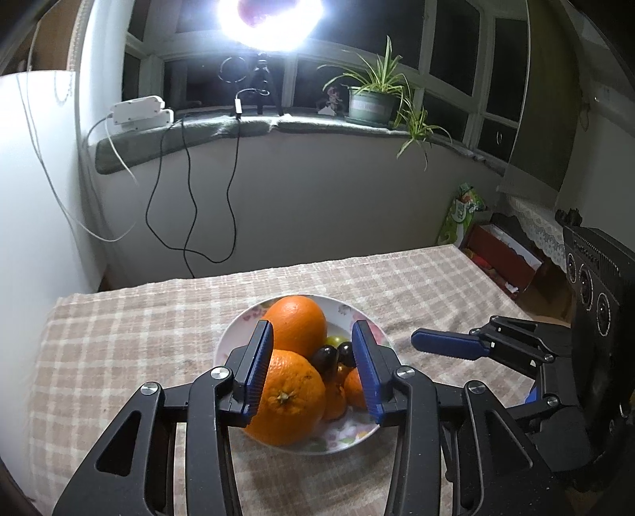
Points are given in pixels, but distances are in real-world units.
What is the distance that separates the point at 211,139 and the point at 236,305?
0.360m

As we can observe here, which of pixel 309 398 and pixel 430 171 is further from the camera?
pixel 430 171

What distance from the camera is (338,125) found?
0.523 m

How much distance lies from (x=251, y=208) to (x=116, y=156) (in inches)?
14.08

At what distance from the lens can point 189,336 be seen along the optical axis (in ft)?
0.821

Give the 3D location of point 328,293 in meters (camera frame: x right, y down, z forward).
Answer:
(0.023, 0.040, 0.336)

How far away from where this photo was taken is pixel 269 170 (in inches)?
20.86

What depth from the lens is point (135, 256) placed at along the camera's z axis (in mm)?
507

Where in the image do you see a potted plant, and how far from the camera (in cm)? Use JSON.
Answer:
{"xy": [373, 105], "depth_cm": 55.8}

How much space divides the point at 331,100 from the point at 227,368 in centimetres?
133.5

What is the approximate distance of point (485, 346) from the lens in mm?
124

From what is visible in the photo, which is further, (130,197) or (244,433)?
(130,197)

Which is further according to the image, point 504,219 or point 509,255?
point 504,219

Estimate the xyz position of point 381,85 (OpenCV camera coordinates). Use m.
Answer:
(0.196, -0.504, 0.530)

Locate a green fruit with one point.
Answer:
(335,340)

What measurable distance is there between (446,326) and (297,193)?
460 millimetres

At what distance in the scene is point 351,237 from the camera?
75.2 cm

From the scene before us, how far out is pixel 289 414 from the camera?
136 millimetres

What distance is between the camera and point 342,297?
0.333m

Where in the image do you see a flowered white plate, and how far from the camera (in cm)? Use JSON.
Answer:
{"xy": [234, 337], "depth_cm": 22.9}
